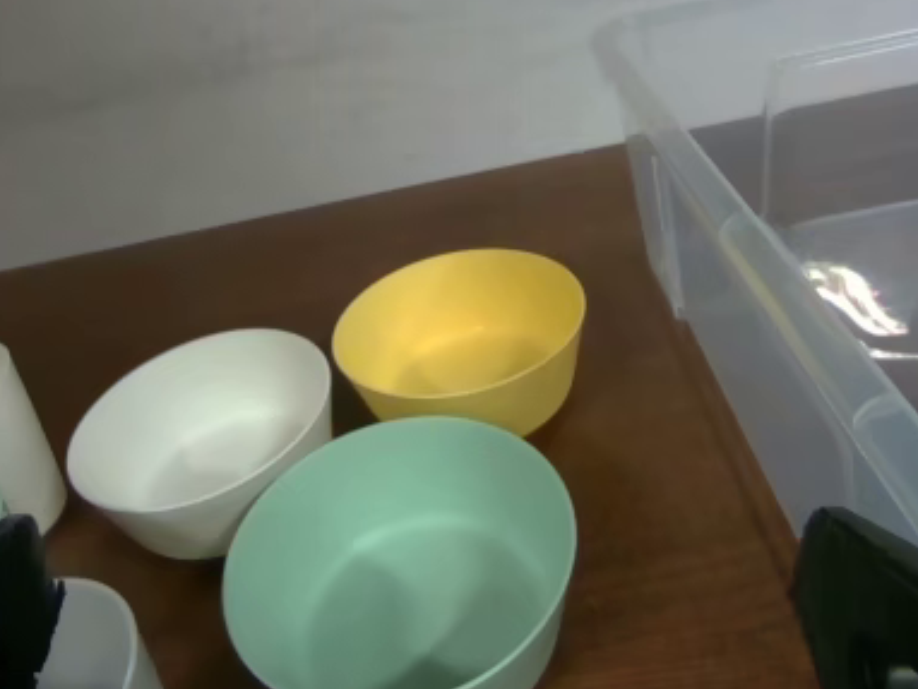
Horizontally in the image, the round white cup at (207, 421) is, relative to the container at (914, 121), to the left.
Toward the container at (914, 121), the round white cup at (207, 421) must move in the image in this vertical direction: up.
